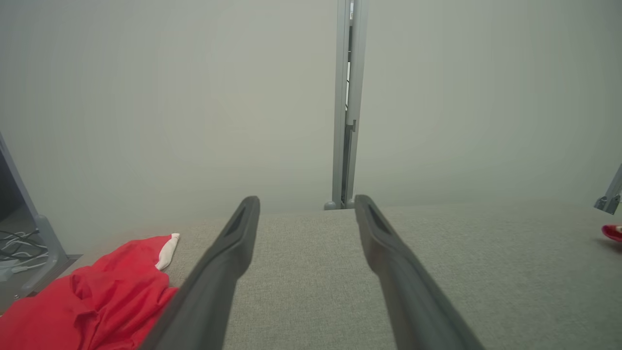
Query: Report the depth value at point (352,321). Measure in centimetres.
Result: 24.9 centimetres
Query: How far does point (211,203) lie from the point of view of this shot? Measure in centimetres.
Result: 75.3 centimetres
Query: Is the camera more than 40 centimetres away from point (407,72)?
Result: yep
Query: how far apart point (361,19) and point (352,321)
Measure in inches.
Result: 26.1 inches
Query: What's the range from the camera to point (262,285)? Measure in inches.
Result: 11.7 inches
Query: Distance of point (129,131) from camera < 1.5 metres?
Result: yep
